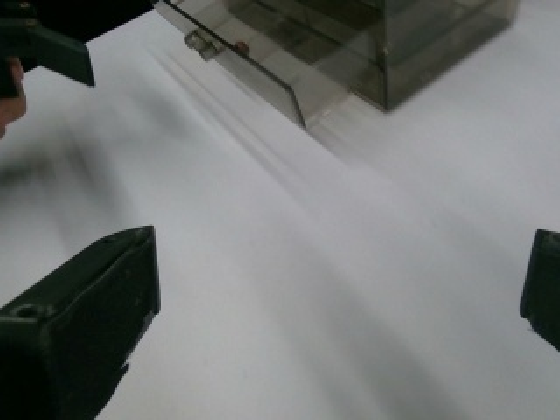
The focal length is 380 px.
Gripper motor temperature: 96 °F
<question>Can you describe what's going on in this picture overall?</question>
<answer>A robot's wide-open dark gripper is seen from close up, above a plain white surface. A smoky, see-through plastic container with a knobbed front panel sits at the top, and part of another dark device with what looks like a fingertip beside it shows at the upper left. Soft shadows fall across the otherwise empty surface.</answer>
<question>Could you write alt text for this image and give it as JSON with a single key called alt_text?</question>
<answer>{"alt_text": "Wrist-camera view of an open dark gripper over a white surface, with a smoky transparent plastic container at the top."}</answer>
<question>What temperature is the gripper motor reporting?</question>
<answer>The gripper motor is reporting 96 °F.</answer>
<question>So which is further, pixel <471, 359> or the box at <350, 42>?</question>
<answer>the box at <350, 42></answer>
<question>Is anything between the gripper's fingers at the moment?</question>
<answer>No, the gripper is open and nothing is between its fingers.</answer>
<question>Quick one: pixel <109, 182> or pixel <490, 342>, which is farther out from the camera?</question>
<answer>pixel <109, 182></answer>
